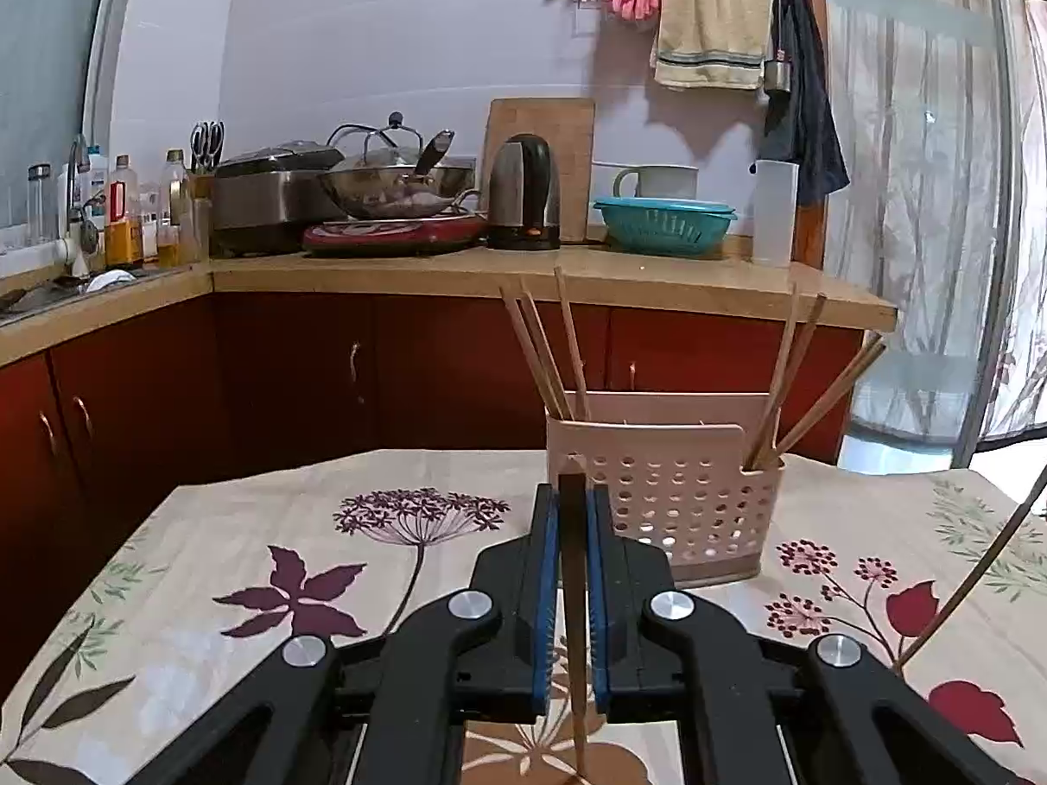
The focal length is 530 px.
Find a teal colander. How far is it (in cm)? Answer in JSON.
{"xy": [686, 228], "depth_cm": 96.8}
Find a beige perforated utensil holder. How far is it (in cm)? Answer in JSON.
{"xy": [667, 454], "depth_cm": 36.3}
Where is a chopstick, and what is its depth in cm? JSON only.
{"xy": [873, 349], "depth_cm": 30.1}
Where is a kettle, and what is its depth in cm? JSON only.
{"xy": [523, 186], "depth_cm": 96.7}
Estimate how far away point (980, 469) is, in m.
1.428
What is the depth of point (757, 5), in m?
0.962
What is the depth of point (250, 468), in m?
0.927
